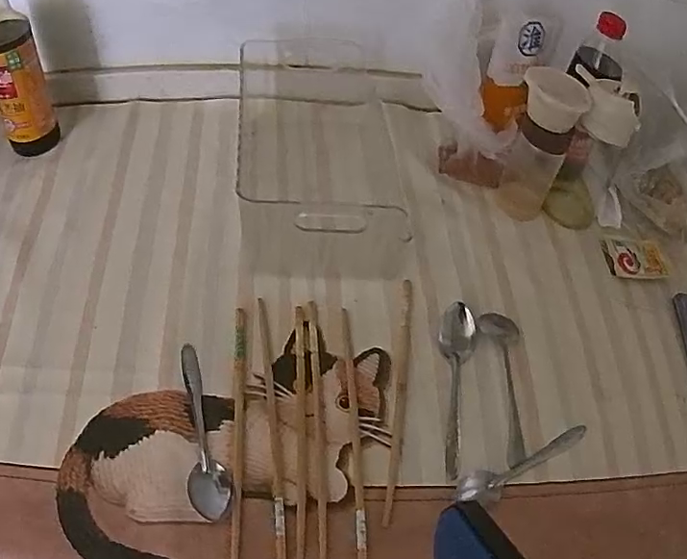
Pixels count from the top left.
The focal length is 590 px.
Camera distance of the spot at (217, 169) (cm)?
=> About 63.2 cm.
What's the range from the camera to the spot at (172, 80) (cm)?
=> About 67.9 cm.
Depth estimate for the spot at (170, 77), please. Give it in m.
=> About 0.676 m.
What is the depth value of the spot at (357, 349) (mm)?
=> About 524 mm.
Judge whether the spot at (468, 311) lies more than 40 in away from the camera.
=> No.
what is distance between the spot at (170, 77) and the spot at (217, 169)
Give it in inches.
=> About 6.1 in.
